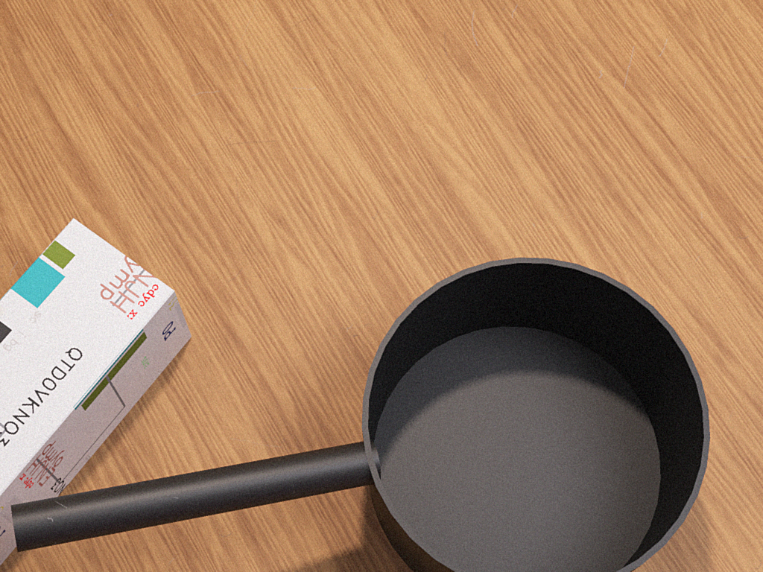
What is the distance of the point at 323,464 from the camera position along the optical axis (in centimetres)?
64.1

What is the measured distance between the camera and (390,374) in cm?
71.9

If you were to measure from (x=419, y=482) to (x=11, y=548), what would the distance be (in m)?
0.222

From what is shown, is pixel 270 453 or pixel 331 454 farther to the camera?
pixel 270 453

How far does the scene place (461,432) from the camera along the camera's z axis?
2.442 feet

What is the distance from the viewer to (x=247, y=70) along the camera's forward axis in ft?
2.724

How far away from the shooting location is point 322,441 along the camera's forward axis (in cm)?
74.6

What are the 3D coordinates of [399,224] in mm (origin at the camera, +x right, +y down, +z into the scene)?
(10, -36, 794)

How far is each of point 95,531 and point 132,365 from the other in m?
0.120

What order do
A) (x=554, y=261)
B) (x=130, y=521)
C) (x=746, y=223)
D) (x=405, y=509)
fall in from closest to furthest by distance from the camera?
(x=130, y=521)
(x=554, y=261)
(x=405, y=509)
(x=746, y=223)

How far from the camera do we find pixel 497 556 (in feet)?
2.361

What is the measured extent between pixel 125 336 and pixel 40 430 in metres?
0.063

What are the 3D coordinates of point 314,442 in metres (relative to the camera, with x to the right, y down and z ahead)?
(-0.038, 0.087, 0.745)

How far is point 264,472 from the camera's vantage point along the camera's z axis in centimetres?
63.3

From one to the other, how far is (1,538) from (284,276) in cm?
21.4

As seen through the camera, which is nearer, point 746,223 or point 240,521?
point 240,521

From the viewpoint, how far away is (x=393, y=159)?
80.9 centimetres
